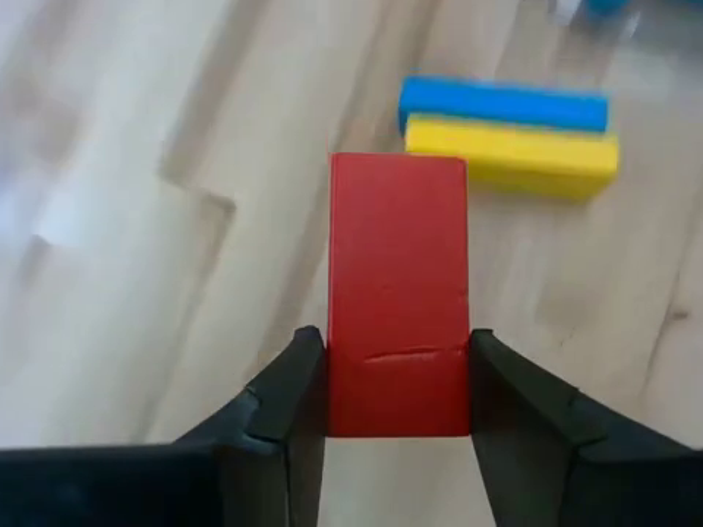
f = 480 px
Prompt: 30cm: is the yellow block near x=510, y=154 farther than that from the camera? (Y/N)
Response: N

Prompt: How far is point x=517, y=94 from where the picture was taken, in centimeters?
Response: 17.3

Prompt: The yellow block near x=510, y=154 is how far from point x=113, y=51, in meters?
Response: 0.195

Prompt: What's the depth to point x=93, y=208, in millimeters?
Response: 216

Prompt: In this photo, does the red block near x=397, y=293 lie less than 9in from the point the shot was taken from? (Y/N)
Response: Y

